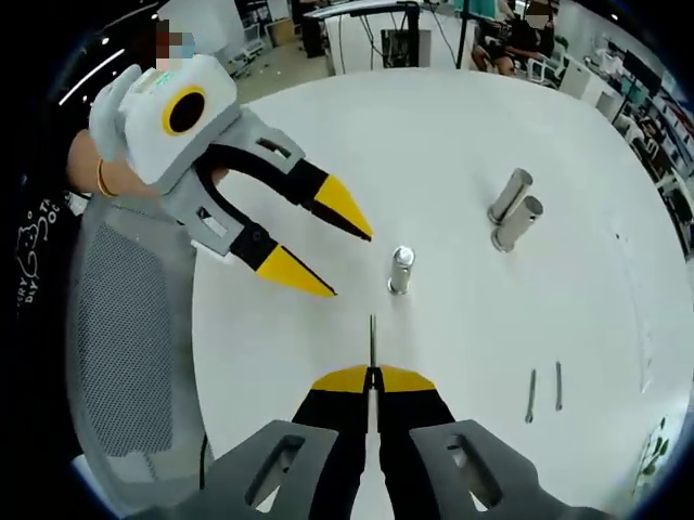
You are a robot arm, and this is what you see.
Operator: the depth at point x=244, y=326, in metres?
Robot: 0.191 metres
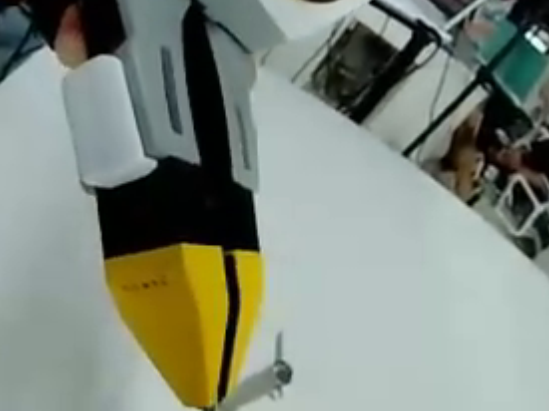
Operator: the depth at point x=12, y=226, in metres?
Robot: 0.222 metres
